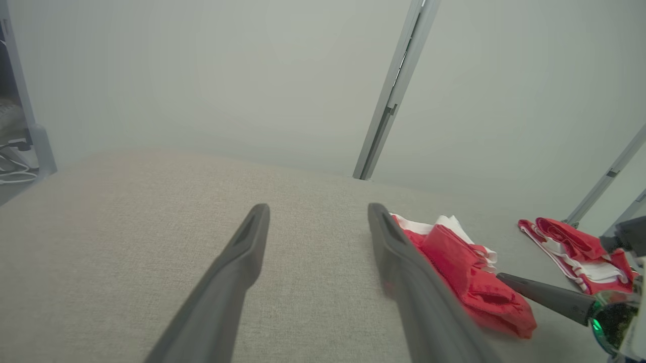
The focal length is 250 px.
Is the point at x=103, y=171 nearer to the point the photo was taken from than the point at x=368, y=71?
Yes

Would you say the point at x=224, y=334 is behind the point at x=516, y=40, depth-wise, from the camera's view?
No

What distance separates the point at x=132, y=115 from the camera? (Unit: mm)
663

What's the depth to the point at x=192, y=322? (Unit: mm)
57

